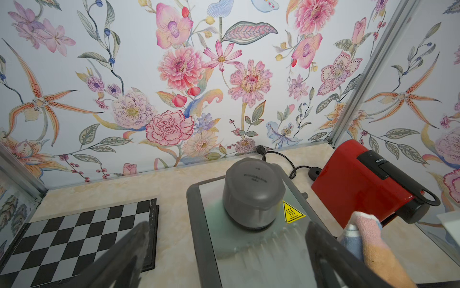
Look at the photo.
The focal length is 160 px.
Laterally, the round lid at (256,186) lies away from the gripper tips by 3.3 cm to the right.
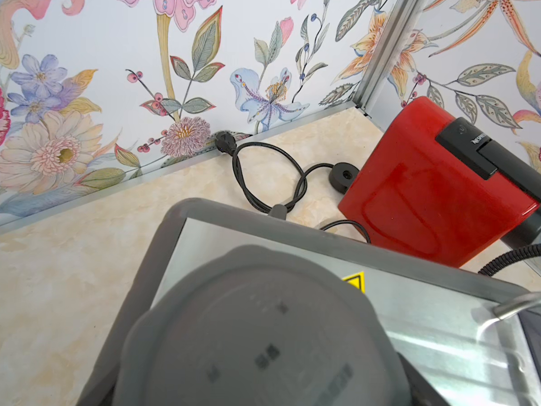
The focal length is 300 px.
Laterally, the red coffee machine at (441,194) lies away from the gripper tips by 22.2 cm to the right.
